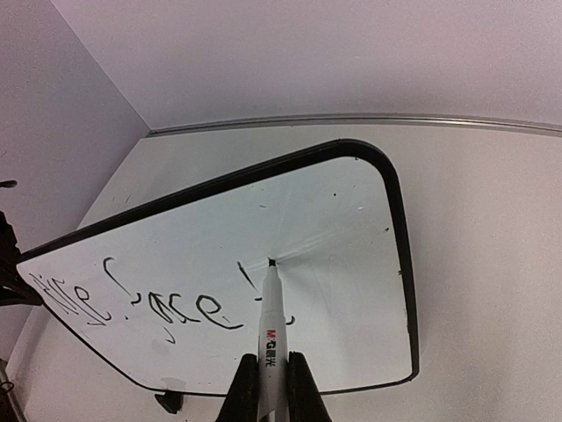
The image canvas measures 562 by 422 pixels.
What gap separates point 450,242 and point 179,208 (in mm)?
274

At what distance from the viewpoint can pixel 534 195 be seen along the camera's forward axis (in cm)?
26.2

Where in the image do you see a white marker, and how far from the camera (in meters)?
[273, 321], 0.105 meters

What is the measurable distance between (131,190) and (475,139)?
0.646 meters

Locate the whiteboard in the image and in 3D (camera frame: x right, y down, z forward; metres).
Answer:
(351,290), at (0.039, 0.040, 0.149)

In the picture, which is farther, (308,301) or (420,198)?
(420,198)

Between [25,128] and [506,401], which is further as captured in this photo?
[25,128]

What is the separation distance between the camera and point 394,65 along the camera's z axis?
387 mm

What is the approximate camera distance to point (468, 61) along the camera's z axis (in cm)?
32.3

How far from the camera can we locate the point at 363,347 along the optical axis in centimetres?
17.9

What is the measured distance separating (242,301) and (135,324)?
100 millimetres

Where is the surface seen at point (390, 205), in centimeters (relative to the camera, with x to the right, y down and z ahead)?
(4.7, -0.3, 11.8)

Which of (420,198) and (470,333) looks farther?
(420,198)

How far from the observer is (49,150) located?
564 millimetres

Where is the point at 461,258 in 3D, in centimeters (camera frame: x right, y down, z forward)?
(19.0, 4.7, 26.6)

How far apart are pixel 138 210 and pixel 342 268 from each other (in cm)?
10.2

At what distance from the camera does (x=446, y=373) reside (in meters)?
0.211

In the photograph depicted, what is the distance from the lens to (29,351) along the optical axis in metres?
0.448

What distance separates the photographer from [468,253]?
26.6 cm
